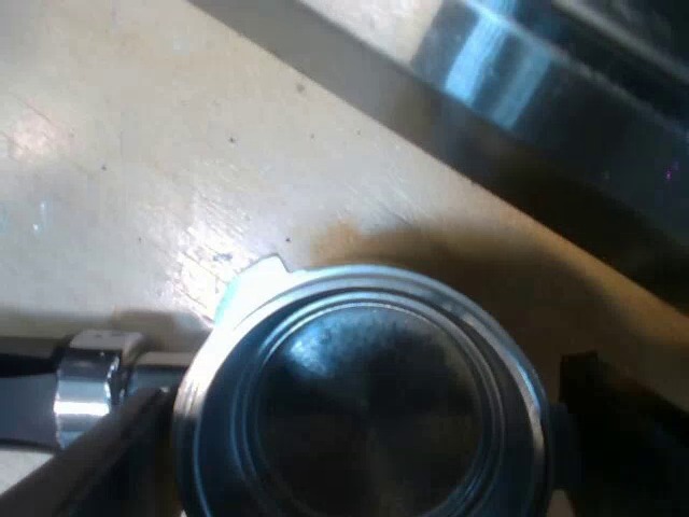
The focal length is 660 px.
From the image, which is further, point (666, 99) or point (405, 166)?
point (405, 166)

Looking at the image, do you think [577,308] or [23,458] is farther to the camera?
[23,458]

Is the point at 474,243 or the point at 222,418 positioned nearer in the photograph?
the point at 222,418

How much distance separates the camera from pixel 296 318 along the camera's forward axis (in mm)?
116

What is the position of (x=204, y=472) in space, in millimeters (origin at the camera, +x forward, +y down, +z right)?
(103, 32, -23)

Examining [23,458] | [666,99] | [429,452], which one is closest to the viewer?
[666,99]

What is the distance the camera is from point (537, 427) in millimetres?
105

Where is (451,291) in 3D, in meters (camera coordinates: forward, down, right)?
(0.108, 0.003, 0.016)

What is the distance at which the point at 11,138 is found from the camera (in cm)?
14.6

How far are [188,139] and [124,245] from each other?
0.028 m

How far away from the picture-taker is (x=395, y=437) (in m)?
0.128

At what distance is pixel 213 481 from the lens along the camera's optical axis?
106mm

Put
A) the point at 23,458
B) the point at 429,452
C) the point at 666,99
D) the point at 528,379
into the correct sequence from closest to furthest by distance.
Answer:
the point at 666,99
the point at 528,379
the point at 429,452
the point at 23,458

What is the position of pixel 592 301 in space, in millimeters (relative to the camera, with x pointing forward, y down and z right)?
(132, 6, 47)

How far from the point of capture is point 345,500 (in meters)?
0.127

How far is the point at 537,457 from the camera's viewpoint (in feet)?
0.344

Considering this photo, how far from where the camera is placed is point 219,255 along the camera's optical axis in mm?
143

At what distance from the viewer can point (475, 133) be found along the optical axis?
0.089 metres

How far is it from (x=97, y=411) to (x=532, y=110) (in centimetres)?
9.6

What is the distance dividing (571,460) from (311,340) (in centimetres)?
4.9

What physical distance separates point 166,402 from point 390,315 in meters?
0.044

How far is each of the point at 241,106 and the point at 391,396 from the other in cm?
6.7

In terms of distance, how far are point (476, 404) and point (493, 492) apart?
16mm
